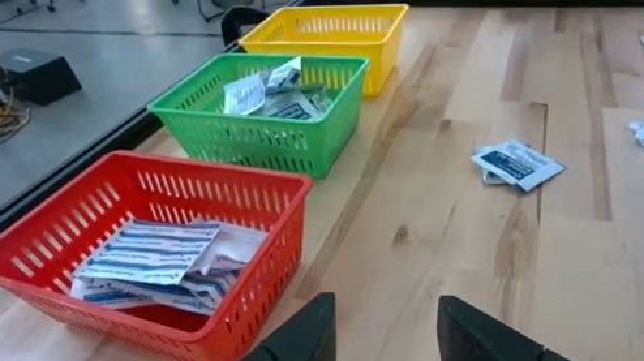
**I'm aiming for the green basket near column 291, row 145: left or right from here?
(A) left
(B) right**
A

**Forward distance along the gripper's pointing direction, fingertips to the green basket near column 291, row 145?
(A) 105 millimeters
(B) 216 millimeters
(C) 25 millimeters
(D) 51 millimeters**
B

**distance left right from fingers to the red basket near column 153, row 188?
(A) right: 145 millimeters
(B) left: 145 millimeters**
B

